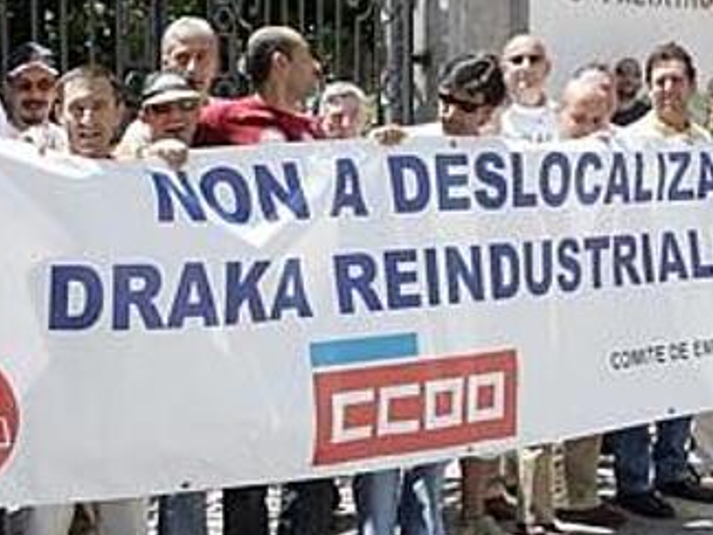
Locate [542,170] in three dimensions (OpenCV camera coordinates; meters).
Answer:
(0.60, -0.32, 5.39)

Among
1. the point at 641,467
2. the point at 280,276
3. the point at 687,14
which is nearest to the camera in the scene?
the point at 280,276

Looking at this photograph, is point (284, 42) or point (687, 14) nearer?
point (284, 42)

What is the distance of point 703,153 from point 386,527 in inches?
77.8

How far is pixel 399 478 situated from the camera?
16.6 feet

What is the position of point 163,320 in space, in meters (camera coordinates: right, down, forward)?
(-0.53, 0.15, 4.46)

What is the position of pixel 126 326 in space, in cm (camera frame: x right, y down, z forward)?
(-63, 16, 440)

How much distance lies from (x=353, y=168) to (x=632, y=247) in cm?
128

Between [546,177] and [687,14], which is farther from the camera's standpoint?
[687,14]

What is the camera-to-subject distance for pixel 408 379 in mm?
4922

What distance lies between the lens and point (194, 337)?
4504 millimetres

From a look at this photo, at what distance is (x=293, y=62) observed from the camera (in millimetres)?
4881

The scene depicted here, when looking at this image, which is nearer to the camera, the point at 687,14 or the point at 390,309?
the point at 390,309

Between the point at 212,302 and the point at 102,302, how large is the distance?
0.34m

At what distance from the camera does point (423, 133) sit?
16.8ft

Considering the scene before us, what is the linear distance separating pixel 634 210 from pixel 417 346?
116 cm

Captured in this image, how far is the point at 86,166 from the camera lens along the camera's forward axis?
4.34 meters

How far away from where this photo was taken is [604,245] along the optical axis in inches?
220

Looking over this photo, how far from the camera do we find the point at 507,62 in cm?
630

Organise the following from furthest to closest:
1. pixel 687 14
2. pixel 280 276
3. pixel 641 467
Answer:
pixel 687 14, pixel 641 467, pixel 280 276

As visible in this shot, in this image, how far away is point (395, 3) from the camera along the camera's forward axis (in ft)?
26.9

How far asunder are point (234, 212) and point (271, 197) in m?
0.14

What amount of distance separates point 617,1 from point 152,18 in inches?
137
